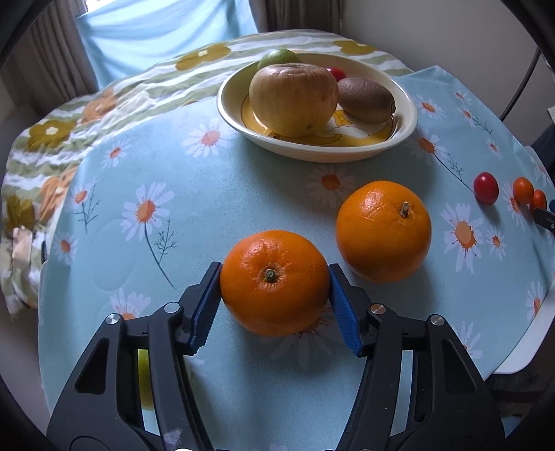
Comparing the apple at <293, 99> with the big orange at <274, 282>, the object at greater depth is the apple.
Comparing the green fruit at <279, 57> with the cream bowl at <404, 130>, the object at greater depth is the green fruit.
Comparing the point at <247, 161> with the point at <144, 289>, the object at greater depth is the point at <247, 161>.
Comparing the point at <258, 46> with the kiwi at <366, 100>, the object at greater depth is the point at <258, 46>.
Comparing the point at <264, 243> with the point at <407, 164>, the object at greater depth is the point at <407, 164>.
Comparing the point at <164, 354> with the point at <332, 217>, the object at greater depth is the point at <332, 217>.
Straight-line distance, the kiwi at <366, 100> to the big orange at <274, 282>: 17.2cm.
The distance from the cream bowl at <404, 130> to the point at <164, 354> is 20.3cm.
